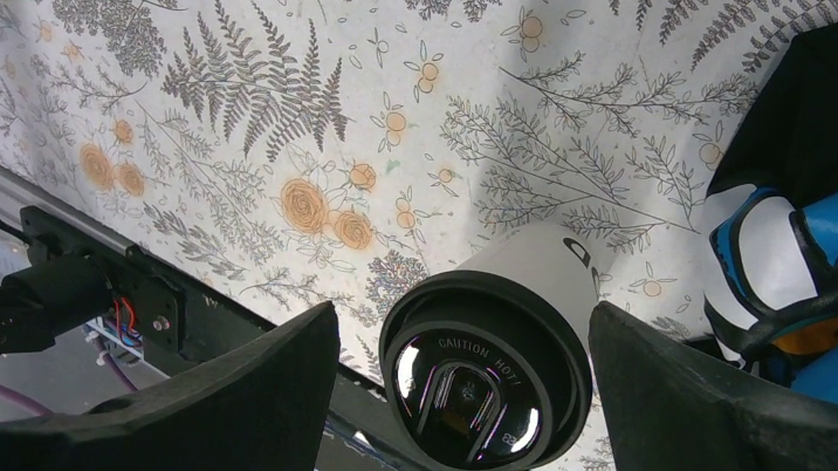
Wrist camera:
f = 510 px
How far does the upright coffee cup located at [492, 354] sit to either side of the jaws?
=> 10 millimetres to the right
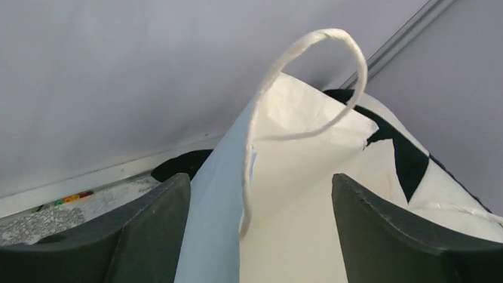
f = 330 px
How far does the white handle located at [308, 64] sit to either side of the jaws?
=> 67 millimetres to the right
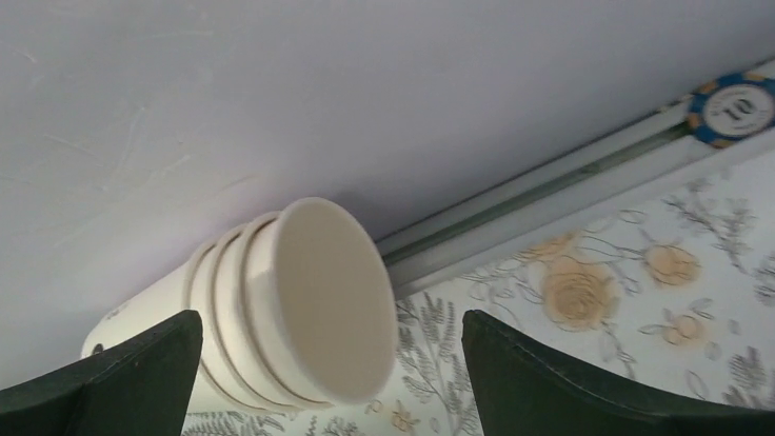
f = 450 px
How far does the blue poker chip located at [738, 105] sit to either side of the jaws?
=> 201 millimetres to the right
